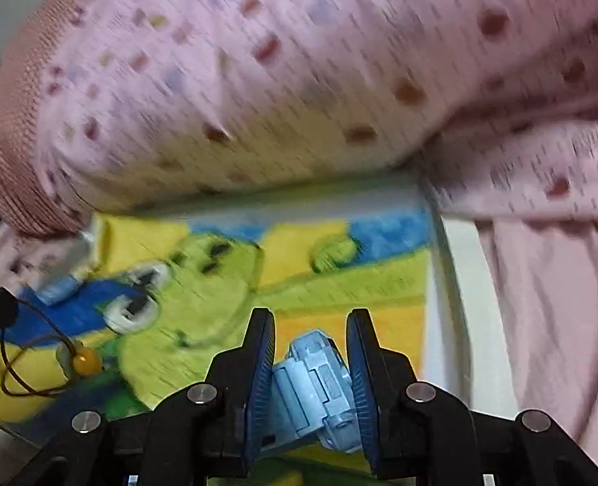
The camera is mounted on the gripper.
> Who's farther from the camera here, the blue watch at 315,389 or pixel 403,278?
The farther one is pixel 403,278.
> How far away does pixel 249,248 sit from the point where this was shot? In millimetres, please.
It's about 318 millimetres away.
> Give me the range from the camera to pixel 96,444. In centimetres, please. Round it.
Around 6 centimetres.
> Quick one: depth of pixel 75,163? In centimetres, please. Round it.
Estimated at 31 centimetres.
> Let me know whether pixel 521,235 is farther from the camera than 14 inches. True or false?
False
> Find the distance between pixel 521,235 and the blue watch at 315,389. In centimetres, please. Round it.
I get 21 centimetres.
